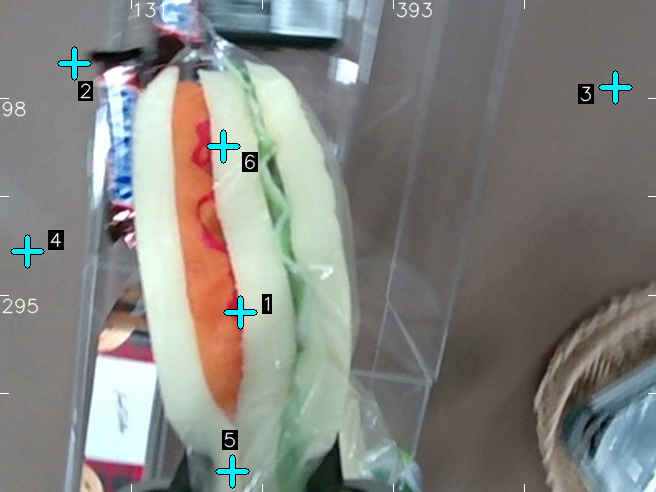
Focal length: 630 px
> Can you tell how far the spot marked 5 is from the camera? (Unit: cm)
12.7 centimeters.
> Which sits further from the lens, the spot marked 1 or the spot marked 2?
The spot marked 2.
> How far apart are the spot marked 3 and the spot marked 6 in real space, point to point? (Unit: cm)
43.6 centimeters.
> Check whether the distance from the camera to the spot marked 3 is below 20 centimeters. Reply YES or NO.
NO.
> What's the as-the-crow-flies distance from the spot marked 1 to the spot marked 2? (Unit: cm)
39.9 centimeters.
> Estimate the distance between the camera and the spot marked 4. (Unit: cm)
49.3 centimeters.
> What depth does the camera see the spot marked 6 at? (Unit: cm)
14.0 centimeters.
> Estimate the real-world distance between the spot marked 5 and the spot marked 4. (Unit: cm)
42.9 centimeters.
